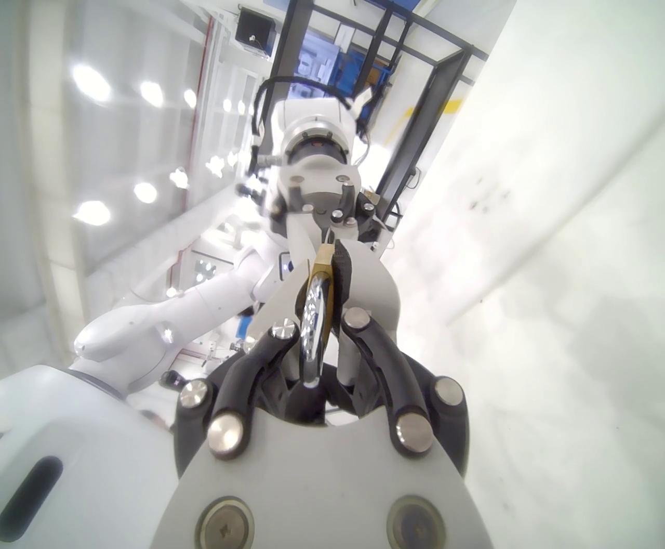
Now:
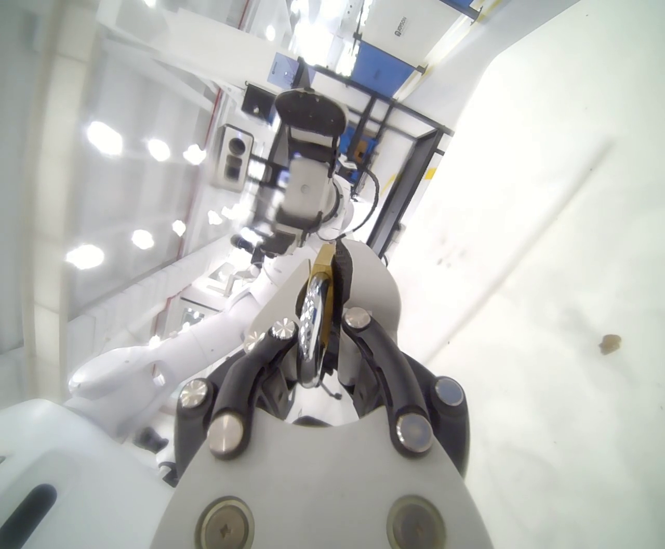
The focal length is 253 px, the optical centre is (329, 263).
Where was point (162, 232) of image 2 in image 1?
[165, 184]
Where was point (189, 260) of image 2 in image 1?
[195, 212]
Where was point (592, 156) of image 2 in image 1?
out of view
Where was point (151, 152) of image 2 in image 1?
[144, 96]
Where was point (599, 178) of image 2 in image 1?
out of view
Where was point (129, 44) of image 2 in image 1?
out of view
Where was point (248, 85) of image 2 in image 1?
[242, 9]
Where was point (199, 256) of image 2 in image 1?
[205, 207]
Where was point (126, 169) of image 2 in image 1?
[120, 117]
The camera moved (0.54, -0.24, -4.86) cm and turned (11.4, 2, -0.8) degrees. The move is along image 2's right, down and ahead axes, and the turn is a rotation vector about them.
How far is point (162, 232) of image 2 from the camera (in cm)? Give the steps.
In image 1: (165, 184)
Lens distortion: small
Without the rotation = (165, 184) rotated by (-11.4, -2, 0.8) degrees = (160, 233)
Parallax in x = 160 − 162 = -2 px, too small to triangulate
Estimated depth ≈ 465.0 cm
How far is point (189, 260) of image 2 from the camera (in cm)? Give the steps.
In image 1: (195, 212)
Lens distortion: small
Without the rotation = (195, 212) rotated by (-11.4, -2, 0.8) degrees = (187, 261)
Parallax in x = 187 − 189 = -2 px, too small to triangulate
Estimated depth ≈ 532.8 cm
